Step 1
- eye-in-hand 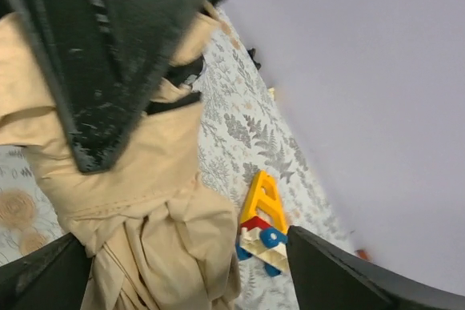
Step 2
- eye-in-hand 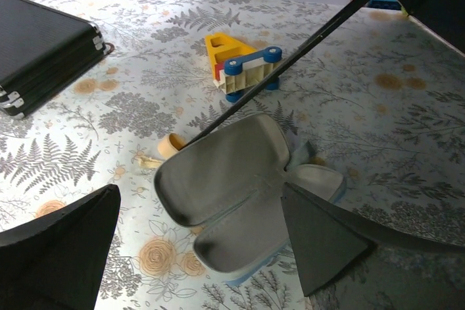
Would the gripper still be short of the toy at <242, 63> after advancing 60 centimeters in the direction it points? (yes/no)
no

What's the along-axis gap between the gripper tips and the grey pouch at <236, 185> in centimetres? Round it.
around 11 centimeters

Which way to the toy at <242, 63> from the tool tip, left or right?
right

